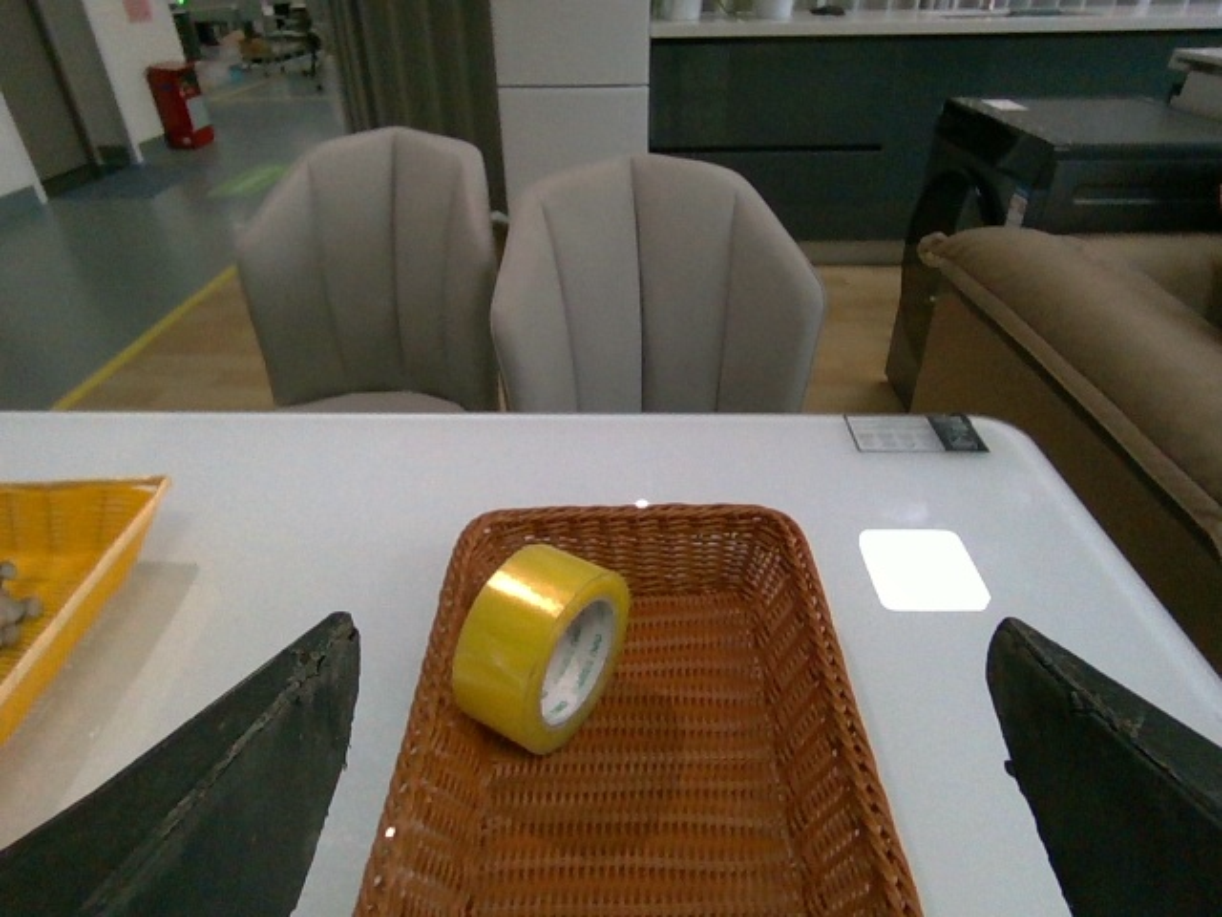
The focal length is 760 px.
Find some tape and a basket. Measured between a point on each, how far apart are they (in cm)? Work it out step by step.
Tape: at (545, 625), depth ~ 41.8 cm
Basket: at (715, 788), depth ~ 44.3 cm
Offset across the image ~ 14.0 cm
Depth offset = 44.3 - 41.8 = 2.5 cm
Distance = sqrt(offset across the image**2 + depth offset**2) = sqrt(14.0**2 + 2.5**2) = 14.2 cm
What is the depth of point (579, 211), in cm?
105.7
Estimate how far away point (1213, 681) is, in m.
0.539
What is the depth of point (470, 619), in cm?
43.5
